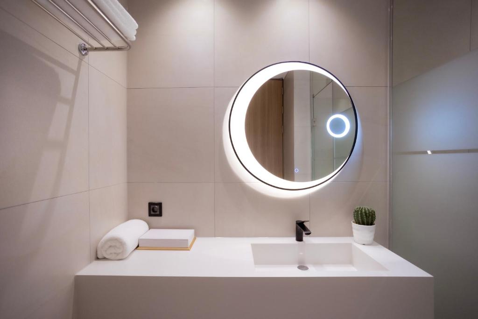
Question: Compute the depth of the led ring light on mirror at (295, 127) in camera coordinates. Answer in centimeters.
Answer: 153.7 cm

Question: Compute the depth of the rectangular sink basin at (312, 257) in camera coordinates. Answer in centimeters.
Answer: 150.3 cm

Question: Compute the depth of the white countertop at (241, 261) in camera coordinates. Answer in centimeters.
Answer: 128.4 cm

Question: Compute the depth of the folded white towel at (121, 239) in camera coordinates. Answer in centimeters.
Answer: 128.9 cm

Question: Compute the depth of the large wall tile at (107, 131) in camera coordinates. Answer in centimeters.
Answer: 136.6 cm

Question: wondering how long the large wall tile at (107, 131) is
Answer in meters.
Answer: 0.553 m

